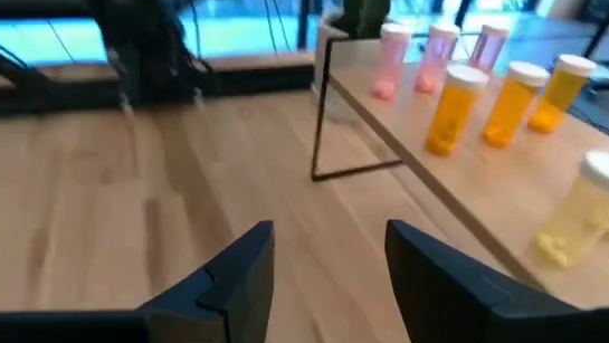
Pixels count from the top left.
From where the picture was taken, the spot at pixel <380, 220> is about forty-two centimetres away.
The spot at pixel <120, 13> sits forty-eight centimetres from the camera.
The photo places the spot at pixel <396, 127> at a depth of thirty centimetres.
Judging by eye, the spot at pixel <114, 148> is forty-seven centimetres from the camera.
From the viewpoint of this photo, the spot at pixel <114, 216> is thirty-eight centimetres away.
Looking through the camera, the spot at pixel <497, 162> is about twenty-seven centimetres away.
In this image, the depth of the spot at pixel <25, 299> is roughly thirty centimetres.
